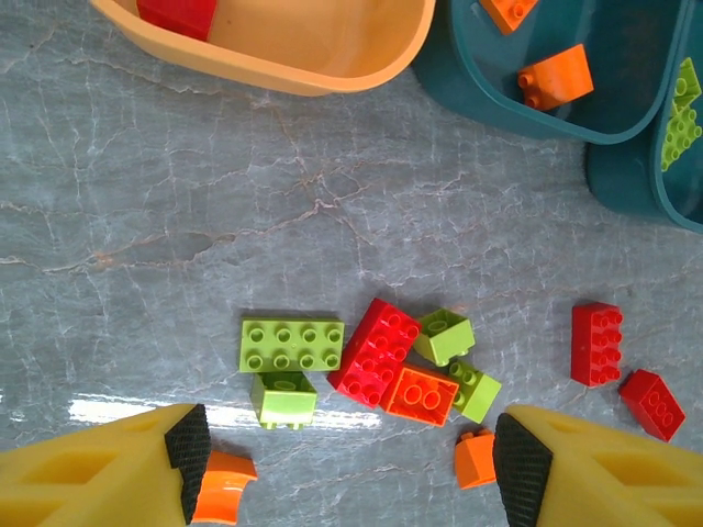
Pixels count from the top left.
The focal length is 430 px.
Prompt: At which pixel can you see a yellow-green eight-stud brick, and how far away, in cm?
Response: [291, 345], 26 centimetres

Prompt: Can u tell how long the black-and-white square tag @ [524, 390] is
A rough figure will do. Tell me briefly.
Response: I can't spot any black-and-white square tag.

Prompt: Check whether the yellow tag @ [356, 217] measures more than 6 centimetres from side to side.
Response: I can't tell, because I don't see any yellow tag.

